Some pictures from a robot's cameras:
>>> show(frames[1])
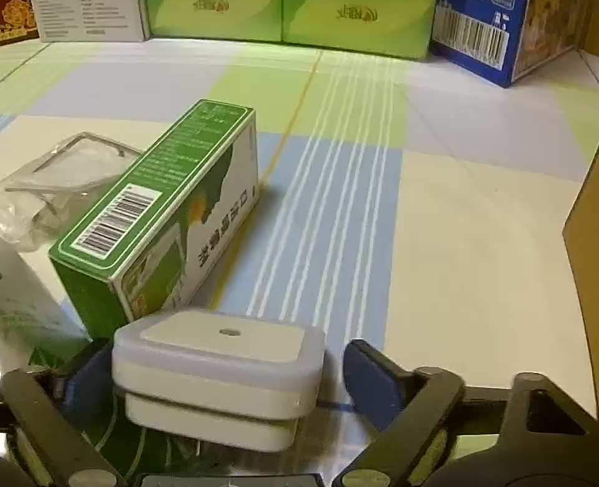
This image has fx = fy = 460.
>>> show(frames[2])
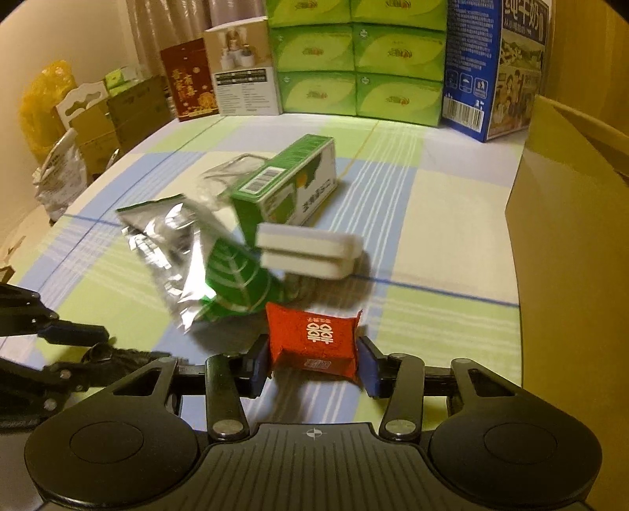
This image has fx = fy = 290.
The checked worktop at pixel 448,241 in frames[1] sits 9.2 inches from the camera.
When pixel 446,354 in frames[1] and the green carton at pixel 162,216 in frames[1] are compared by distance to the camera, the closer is the green carton at pixel 162,216 in frames[1].
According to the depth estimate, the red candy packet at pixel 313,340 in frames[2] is 5.2 inches from the camera.
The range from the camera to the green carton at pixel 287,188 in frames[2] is 8.4 inches.
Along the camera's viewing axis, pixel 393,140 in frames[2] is 14.0 inches out.
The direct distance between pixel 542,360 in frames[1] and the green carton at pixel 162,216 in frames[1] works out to 6.8 inches.
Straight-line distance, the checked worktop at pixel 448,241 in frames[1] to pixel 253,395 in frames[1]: 6.2 inches.
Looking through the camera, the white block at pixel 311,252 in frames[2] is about 6.7 inches away.
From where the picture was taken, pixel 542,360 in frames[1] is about 7.3 inches away.
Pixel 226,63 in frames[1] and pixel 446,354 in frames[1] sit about 11.4 inches from each other.
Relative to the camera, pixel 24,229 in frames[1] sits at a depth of 8.7 inches.
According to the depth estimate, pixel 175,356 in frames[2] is 7.1 inches from the camera.
